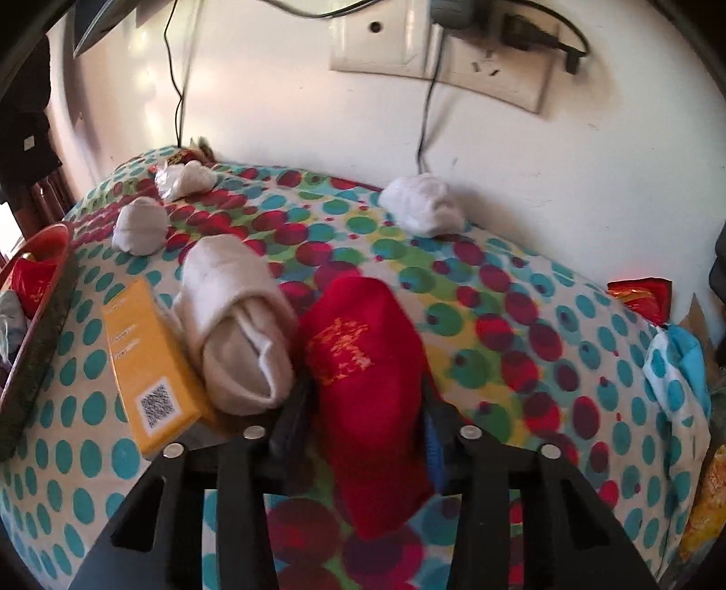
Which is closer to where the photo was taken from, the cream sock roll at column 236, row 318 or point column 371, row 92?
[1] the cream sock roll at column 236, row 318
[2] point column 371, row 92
[1] the cream sock roll at column 236, row 318
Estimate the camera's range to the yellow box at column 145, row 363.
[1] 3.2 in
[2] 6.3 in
[1] 3.2 in
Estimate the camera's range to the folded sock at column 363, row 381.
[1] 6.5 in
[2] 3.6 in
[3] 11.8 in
[2] 3.6 in
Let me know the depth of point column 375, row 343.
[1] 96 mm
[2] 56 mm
[1] 96 mm
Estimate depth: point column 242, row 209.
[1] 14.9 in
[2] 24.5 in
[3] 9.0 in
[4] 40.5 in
[3] 9.0 in
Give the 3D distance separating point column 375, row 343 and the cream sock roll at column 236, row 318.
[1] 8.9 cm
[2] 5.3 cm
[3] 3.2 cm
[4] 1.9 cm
[2] 5.3 cm
